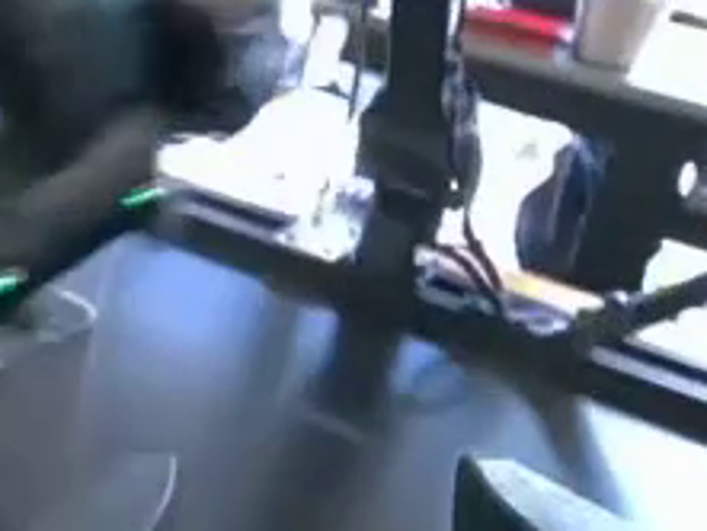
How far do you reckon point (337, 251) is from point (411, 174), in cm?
That's roughly 10.4 cm.

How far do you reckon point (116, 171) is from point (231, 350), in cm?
That's roughly 36.2 cm.

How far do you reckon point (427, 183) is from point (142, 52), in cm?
That's roughly 42.0 cm.

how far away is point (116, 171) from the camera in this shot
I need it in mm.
Looks like 320 mm.

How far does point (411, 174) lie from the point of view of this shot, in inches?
28.4 in.

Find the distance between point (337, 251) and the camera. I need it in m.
I'd estimate 0.796 m.

